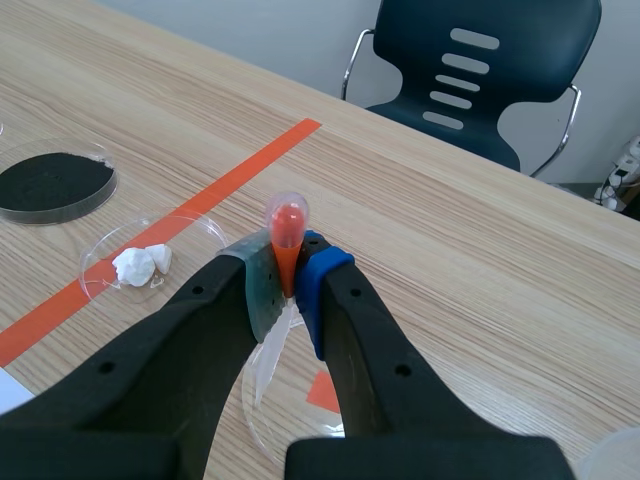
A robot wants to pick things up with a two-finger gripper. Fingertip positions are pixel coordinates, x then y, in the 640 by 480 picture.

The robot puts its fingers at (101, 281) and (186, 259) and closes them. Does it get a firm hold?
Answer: Yes

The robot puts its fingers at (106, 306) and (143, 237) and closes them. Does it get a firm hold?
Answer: Yes

